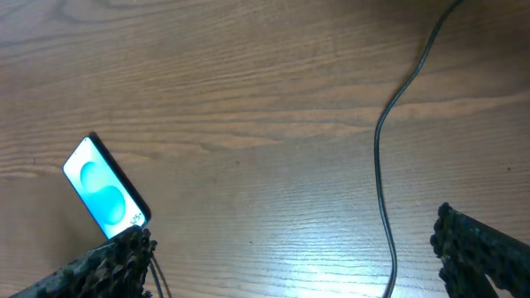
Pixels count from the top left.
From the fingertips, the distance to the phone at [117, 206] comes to 368 millimetres.
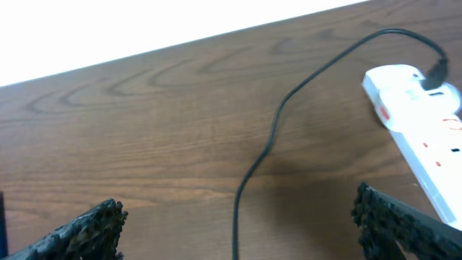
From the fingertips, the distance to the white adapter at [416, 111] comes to 246 millimetres.
